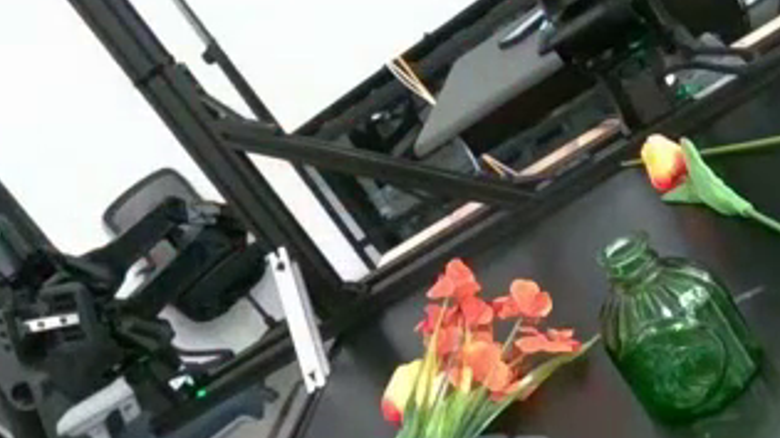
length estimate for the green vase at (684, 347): 9.2 centimetres
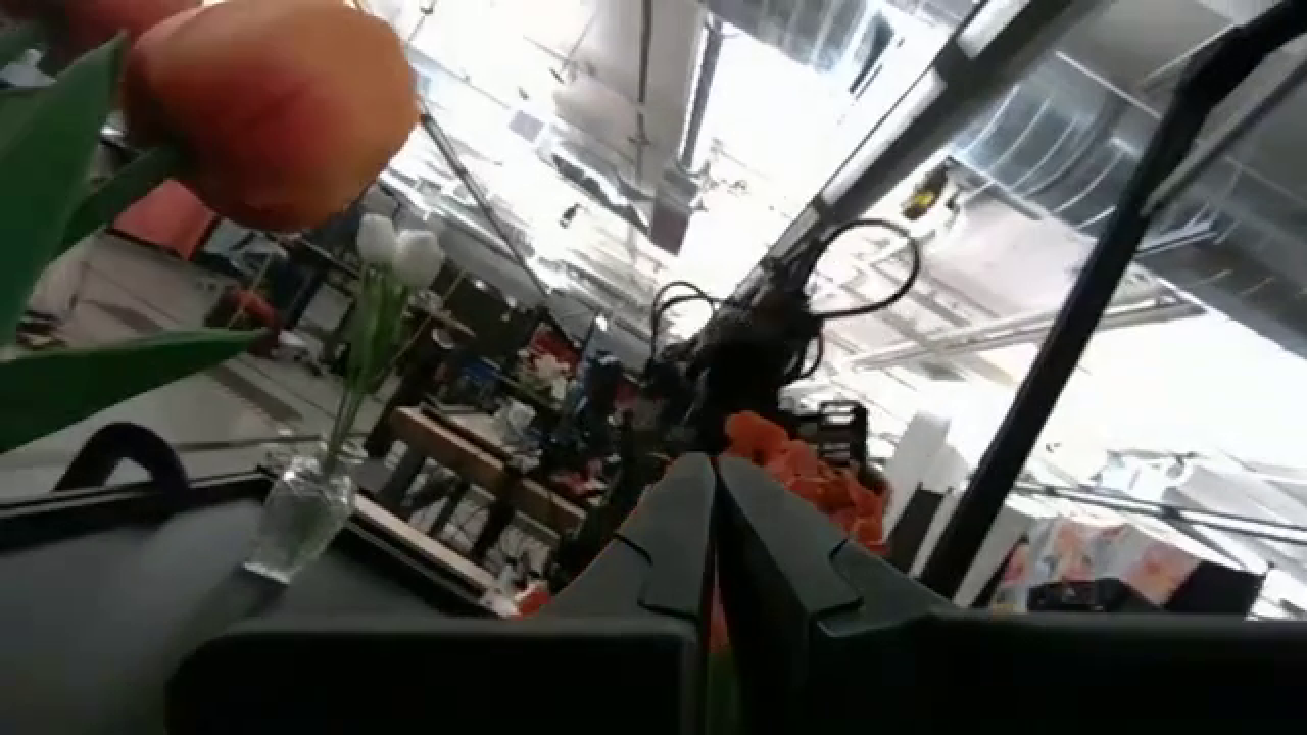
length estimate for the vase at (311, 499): 11.6 centimetres
